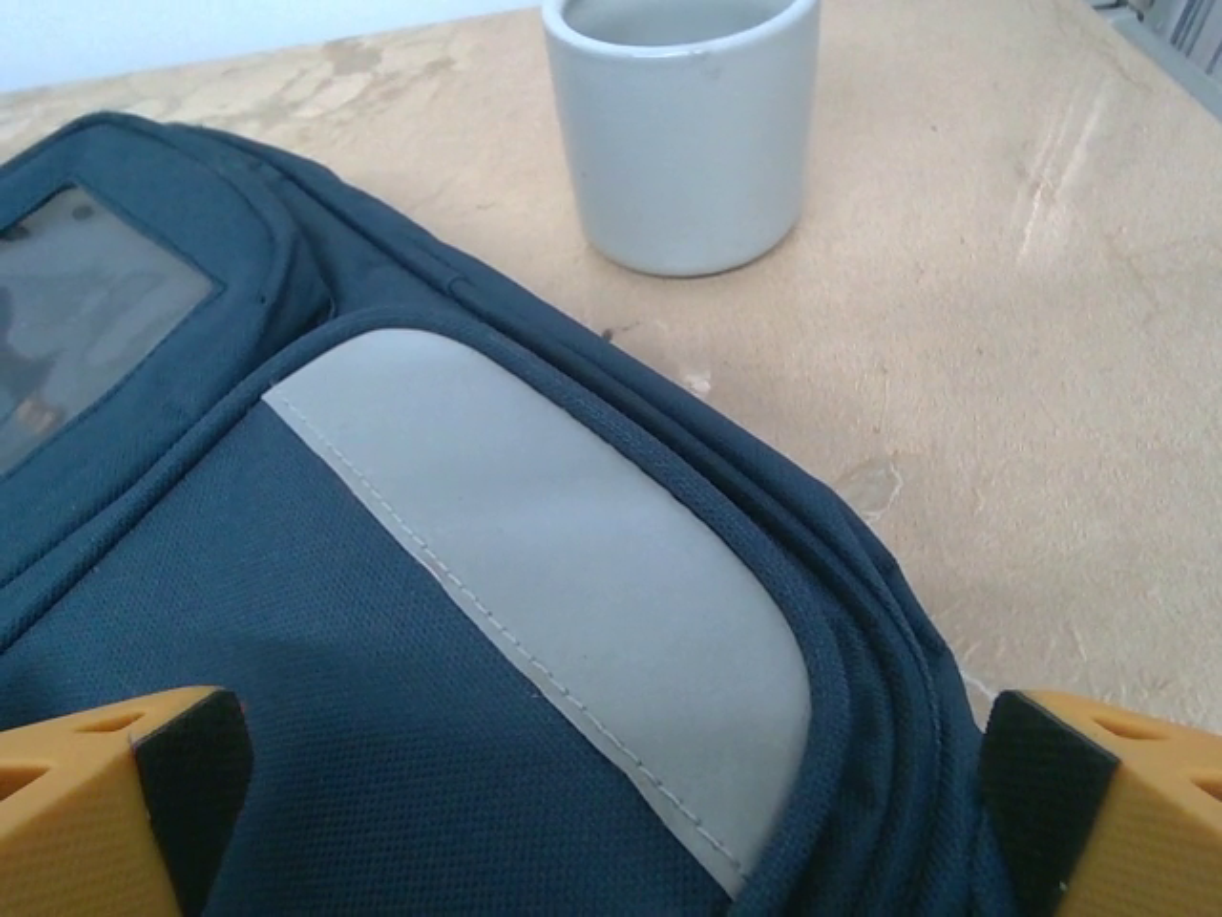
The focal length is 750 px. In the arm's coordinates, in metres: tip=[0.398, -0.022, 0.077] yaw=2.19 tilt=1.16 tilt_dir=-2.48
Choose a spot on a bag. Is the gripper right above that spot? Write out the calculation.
Bag: pixel (287, 650)
Spot straight below the gripper: (618, 747)
Offset right in the image ≈ -0.051 m
Offset up in the image ≈ 0.016 m
Image right, in the arm's axes = (cos(yaw), sin(yaw)) = (cos(2.19), sin(2.19)) = (-0.580, 0.814)
Image up, in the arm's axes = (-sin(yaw), cos(yaw)) = (-0.814, -0.580)
Move = offset right × image right + offset up × image up = -0.051 × (-0.580, 0.814) + 0.016 × (-0.814, -0.580) = (0.017, -0.051) m
Target = tip + move = (0.398, -0.022) + (0.017, -0.051) = (0.415, -0.073) m
Distance to move = √(0.017² + (-0.051)²) = 0.054 m
Lined up (within 0.02 m)? 0.054 ≥ 0.02, so no
